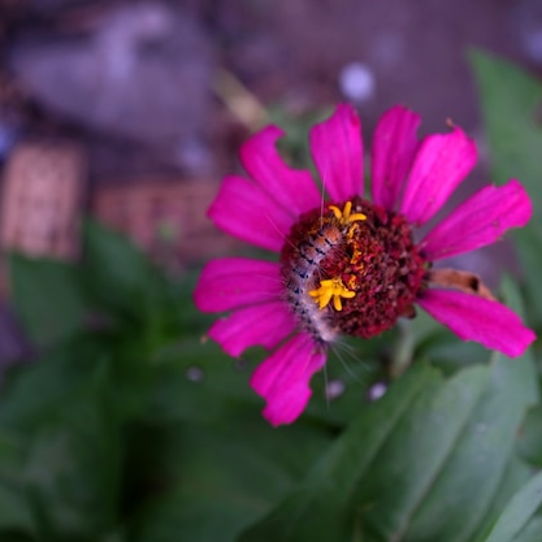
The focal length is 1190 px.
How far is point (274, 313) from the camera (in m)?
0.194
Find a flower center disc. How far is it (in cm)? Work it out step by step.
Pixel: (351, 269)
Edge pixels: (283, 277), (424, 261)
Apparent size = √((424 - 283)² + (277 - 261)²) = 142 px
True size ≈ 2.3 cm
Distance = focal length · true size / apparent size = 1190 · 2.3 / 142 = 19.3 cm
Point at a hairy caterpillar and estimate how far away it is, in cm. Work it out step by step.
Pixel: (311, 273)
Edge pixels: (306, 330), (322, 219)
Apparent size = √((322 - 306)² + (330 - 219)²) = 112 px
True size ≈ 1.8 cm
Distance = focal length · true size / apparent size = 1190 · 1.8 / 112 = 19.1 cm
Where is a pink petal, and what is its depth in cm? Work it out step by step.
Pixel: (478, 320)
Edge pixels: (420, 295), (530, 343)
Apparent size = √((530 - 420)² + (343 - 295)²) = 120 px
True size ≈ 1.9 cm
Distance = focal length · true size / apparent size = 1190 · 1.9 / 120 = 18.8 cm
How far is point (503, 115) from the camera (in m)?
0.280
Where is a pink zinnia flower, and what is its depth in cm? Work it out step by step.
Pixel: (352, 250)
Edge pixels: (202, 309), (516, 182)
Apparent size = √((516 - 202)² + (309 - 182)²) = 339 px
True size ≈ 5.6 cm
Distance = focal length · true size / apparent size = 1190 · 5.6 / 339 = 19.7 cm
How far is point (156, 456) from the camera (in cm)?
25.7
